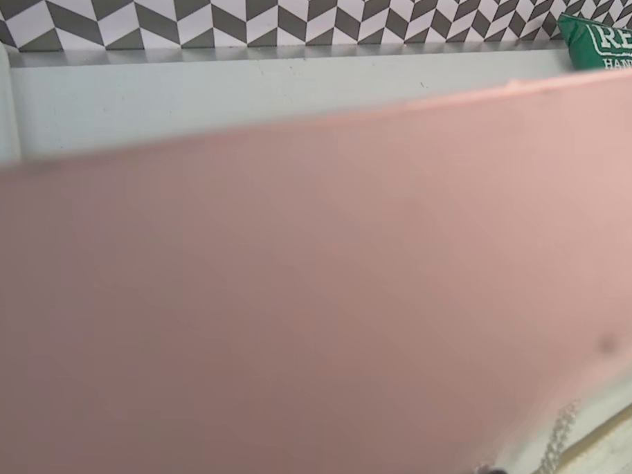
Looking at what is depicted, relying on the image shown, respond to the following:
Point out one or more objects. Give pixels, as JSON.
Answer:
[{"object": "fine silver chain", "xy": [550, 453]}]

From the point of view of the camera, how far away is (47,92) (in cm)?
35.8

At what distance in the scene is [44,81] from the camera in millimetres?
363

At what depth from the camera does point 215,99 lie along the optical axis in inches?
14.58

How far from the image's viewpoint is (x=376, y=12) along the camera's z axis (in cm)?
41.9

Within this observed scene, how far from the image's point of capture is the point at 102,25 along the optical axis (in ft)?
1.263

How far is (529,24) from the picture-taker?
0.473 meters

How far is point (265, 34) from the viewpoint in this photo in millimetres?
418

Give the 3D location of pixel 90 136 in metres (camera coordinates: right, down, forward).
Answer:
(-0.138, -0.062, 0.343)

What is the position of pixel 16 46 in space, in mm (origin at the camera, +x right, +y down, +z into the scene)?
(-201, -127, 383)

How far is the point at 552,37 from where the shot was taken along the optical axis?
498 millimetres
